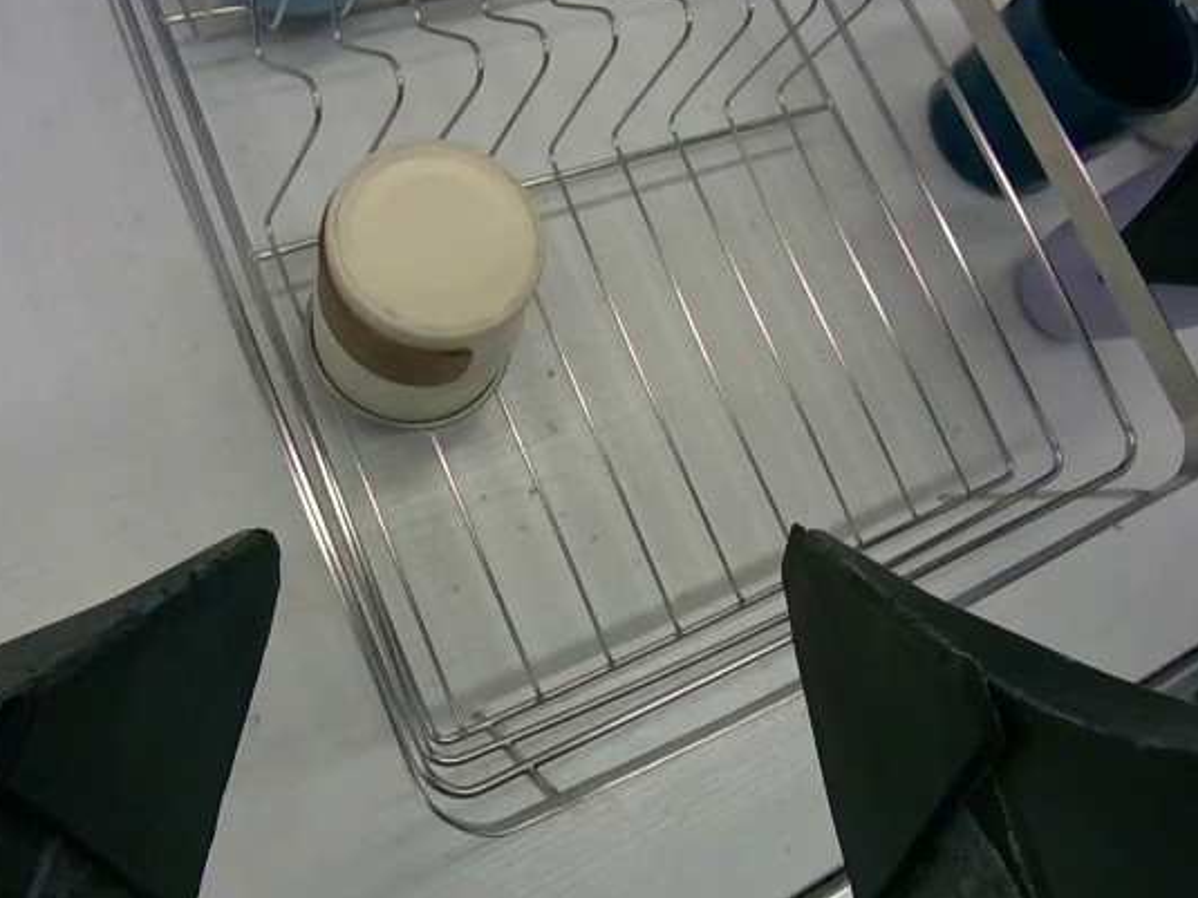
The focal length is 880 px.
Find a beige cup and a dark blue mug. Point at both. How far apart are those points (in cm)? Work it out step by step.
Beige cup: at (431, 236), depth ~ 25.3 cm
Dark blue mug: at (1107, 39), depth ~ 43.2 cm
Difference across the image ~ 34.0 cm
Depth difference = 43.2 - 25.3 = 17.9 cm
Distance = sqrt(difference across the image**2 + depth difference**2) = sqrt(34.0**2 + 17.9**2) = 38.4 cm
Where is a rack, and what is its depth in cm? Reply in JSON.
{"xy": [778, 337], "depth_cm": 40.5}
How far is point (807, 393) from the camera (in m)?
0.40
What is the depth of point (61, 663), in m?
0.09
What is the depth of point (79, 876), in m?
0.09
